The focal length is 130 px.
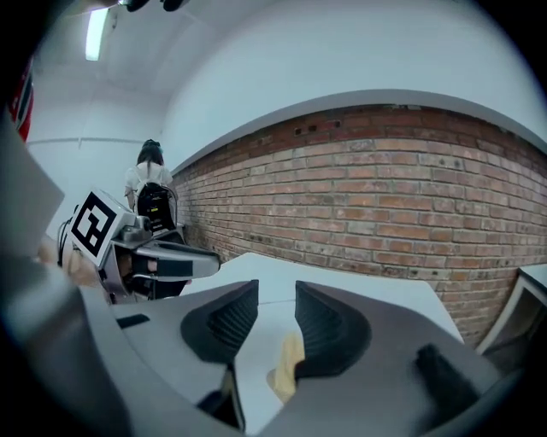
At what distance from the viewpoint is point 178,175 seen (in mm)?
1542

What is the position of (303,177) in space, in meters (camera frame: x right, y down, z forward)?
(0.142, -0.198, 0.609)

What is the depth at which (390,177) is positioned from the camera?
0.407 metres

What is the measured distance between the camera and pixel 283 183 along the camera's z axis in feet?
2.209

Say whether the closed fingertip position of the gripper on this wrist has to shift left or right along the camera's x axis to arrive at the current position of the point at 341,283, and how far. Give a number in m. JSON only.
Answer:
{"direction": "right", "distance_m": 0.237}

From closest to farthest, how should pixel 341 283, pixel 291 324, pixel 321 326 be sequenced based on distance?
pixel 321 326
pixel 291 324
pixel 341 283

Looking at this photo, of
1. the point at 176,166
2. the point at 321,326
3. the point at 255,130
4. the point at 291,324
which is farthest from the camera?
the point at 176,166

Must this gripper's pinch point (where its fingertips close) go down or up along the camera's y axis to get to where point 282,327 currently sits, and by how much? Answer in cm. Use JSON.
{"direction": "down", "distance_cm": 19.6}

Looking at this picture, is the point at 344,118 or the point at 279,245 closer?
the point at 344,118

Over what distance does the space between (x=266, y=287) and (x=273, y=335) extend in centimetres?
17.9

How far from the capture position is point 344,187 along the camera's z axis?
0.513 meters

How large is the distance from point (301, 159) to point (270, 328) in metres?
0.670

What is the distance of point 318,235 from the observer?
0.599 m

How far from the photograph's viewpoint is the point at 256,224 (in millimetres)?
806

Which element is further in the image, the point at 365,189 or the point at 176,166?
the point at 176,166

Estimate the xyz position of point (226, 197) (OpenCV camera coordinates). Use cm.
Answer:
(-37.5, -16.0, 95.0)

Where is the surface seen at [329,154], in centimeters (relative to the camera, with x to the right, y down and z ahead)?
(24.9, -29.0, 52.9)

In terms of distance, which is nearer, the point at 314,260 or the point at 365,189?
the point at 365,189

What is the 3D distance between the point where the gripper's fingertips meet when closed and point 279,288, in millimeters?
339

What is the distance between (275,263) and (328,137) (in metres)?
0.631

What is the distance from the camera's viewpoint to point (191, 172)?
1269mm

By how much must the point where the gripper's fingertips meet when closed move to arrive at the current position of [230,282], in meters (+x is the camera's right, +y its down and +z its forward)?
(-0.151, 0.173, 0.311)

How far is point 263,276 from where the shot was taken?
464 mm

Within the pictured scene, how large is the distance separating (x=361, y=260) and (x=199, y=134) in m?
1.387

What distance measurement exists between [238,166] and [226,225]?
0.455m

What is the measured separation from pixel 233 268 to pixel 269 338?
0.344m

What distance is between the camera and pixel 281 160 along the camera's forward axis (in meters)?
0.664
